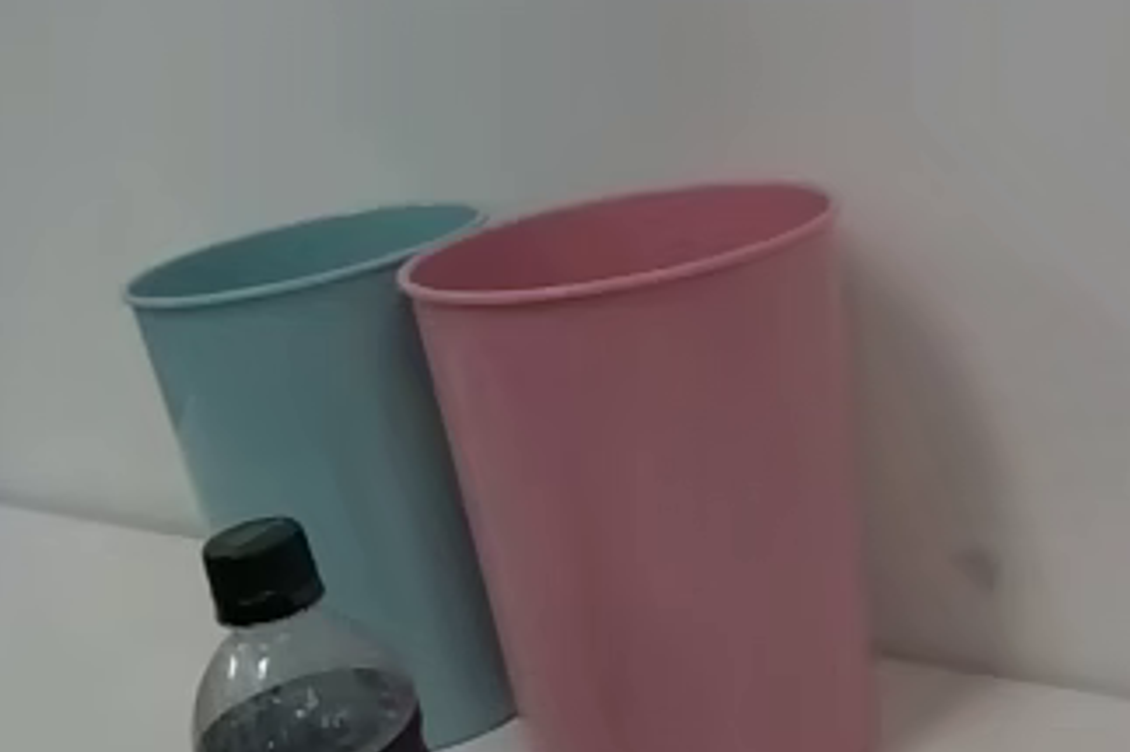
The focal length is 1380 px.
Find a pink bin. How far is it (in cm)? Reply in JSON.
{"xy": [652, 449], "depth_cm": 46.3}
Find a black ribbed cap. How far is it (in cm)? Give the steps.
Location: (267, 568)
Endpoints: (212, 586), (308, 554)
Size in pixels = √((308 − 212)² + (586 − 554)²) = 101 px
True size ≈ 2.8 cm
Depth = focal length × true size / size in pixels = 1380 × 2.8 / 101 = 38.3 cm
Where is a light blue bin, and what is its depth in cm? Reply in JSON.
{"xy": [306, 372], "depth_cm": 54.7}
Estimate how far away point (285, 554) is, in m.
0.390
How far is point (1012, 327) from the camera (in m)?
0.529
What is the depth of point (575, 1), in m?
0.578
